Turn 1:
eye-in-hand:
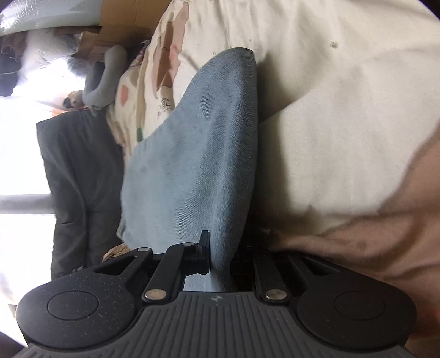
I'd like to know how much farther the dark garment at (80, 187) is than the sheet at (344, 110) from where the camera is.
665 mm

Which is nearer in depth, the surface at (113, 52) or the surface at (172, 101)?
the surface at (172, 101)

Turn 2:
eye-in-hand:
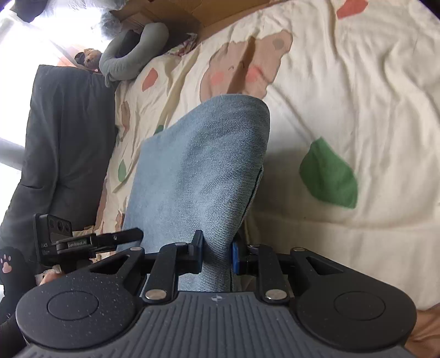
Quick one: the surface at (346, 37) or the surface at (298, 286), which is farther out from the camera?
the surface at (346, 37)

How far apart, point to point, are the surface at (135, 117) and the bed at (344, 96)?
562 mm

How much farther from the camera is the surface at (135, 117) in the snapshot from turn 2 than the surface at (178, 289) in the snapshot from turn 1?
504 mm

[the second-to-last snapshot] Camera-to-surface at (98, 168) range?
771 mm

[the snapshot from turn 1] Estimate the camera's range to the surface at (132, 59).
602 mm

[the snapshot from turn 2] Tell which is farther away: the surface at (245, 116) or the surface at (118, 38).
the surface at (118, 38)

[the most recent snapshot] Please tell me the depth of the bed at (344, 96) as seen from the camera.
180 mm

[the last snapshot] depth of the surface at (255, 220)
221 mm

